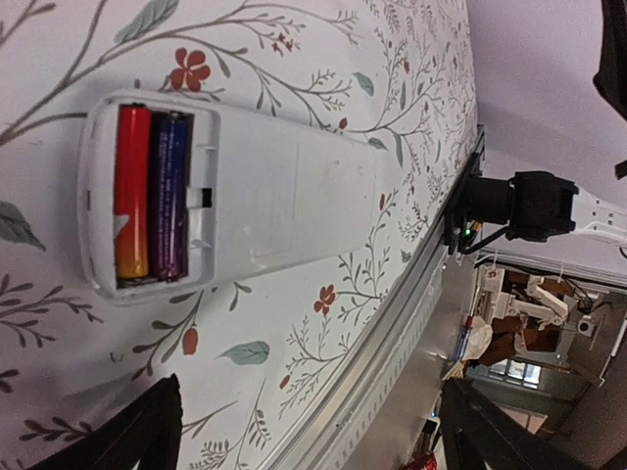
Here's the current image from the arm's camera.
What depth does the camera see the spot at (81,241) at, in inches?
The distance between the lens and the spot at (81,241) is 2.7 in.
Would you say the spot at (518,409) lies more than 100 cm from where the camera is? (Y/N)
Y.
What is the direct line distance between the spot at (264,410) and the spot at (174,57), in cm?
The estimated distance from the spot at (174,57) to the spot at (264,410) is 15.6 cm.
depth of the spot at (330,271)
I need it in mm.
The spot at (330,271) lies at roughly 178 mm from the camera.
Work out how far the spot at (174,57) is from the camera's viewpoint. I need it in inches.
The camera is separated from the spot at (174,57) by 3.4 in.
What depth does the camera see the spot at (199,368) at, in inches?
The spot at (199,368) sits 4.5 in from the camera.
